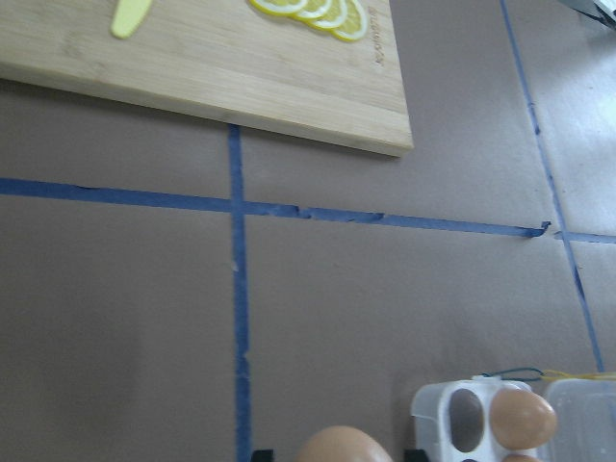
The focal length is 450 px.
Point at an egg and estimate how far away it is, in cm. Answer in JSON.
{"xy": [523, 419], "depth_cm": 32.5}
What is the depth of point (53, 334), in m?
0.242
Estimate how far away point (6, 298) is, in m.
0.237
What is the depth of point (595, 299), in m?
0.504
